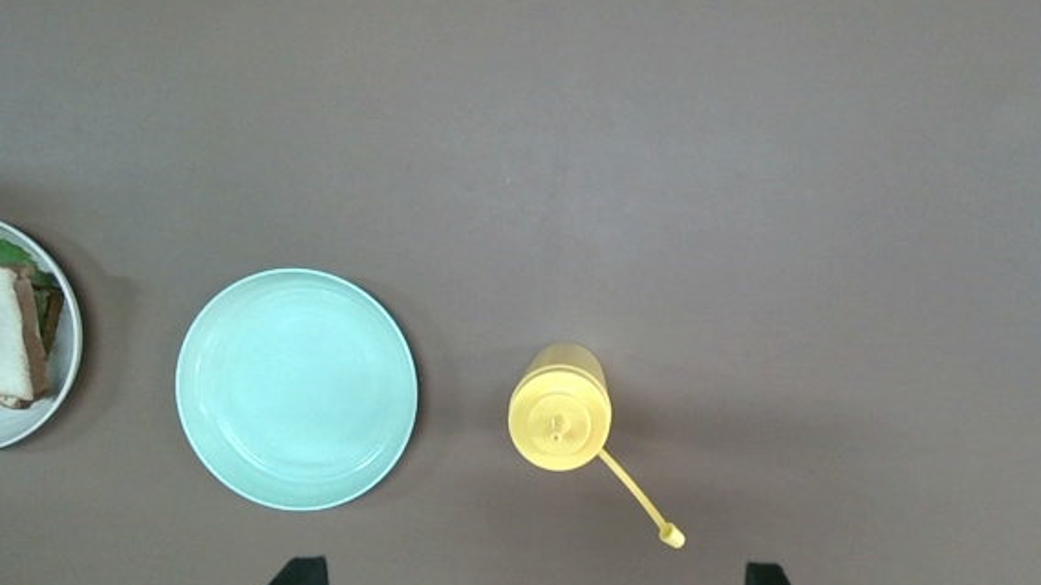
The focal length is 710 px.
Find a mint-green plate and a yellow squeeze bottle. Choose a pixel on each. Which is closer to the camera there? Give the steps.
Mint-green plate: pixel (295, 379), depth ≈ 58.9 cm
Yellow squeeze bottle: pixel (558, 410), depth ≈ 42.0 cm
Depths: 42.0 < 58.9
Closer: yellow squeeze bottle
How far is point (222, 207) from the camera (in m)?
0.588
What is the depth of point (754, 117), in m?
0.572
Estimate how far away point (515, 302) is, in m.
0.587
